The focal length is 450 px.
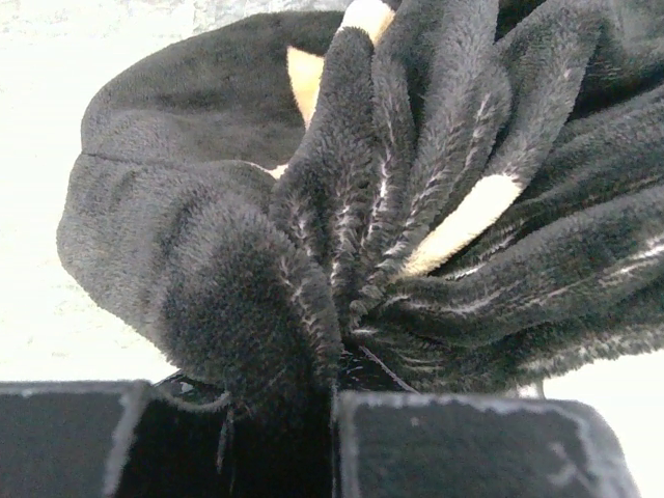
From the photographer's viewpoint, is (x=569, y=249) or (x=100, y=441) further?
(x=569, y=249)

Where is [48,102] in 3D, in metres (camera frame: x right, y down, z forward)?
(-0.161, -0.083, 0.248)

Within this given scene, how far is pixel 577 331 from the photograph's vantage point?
107 millimetres

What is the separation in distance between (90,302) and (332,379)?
0.721ft

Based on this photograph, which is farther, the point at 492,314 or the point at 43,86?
the point at 43,86

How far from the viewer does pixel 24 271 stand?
0.798ft

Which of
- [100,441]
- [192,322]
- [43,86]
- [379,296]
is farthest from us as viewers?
[43,86]

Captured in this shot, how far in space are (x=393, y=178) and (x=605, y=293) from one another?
5.2cm

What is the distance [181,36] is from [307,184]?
21.8 cm

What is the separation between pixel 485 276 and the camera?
0.102m

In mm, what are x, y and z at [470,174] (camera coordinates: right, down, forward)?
(33, -17, 106)

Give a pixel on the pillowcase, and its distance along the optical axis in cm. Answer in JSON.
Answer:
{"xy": [379, 240], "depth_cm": 10.3}

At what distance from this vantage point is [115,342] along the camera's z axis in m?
0.255

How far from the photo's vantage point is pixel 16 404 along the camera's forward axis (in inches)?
1.29

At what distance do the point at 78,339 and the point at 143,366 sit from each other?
3.9 cm

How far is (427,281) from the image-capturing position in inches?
4.11

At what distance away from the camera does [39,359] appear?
0.244 metres

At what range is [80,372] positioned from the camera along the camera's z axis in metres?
0.249
